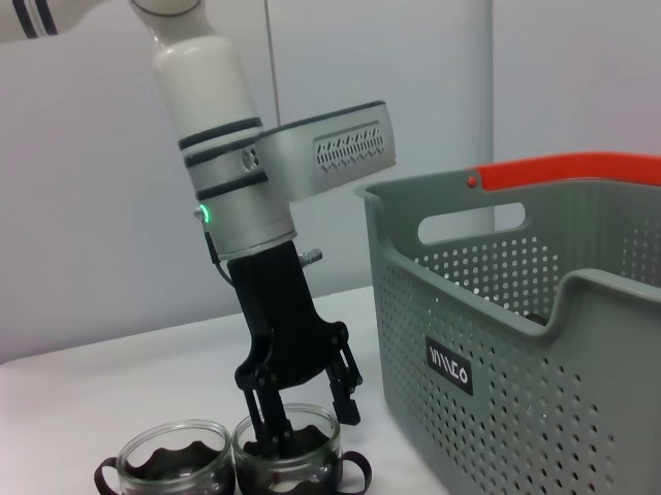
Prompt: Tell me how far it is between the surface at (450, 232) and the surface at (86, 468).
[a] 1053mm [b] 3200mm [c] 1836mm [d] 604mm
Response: d

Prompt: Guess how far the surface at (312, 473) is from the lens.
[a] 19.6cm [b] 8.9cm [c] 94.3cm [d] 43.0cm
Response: d

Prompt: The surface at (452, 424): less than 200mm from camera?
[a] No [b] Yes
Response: a

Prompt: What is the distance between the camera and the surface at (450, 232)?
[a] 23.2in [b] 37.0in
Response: b

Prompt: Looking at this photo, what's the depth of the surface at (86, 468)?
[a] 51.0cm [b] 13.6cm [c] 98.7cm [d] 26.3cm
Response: a

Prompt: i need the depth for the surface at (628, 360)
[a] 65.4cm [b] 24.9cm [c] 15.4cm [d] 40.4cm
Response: b

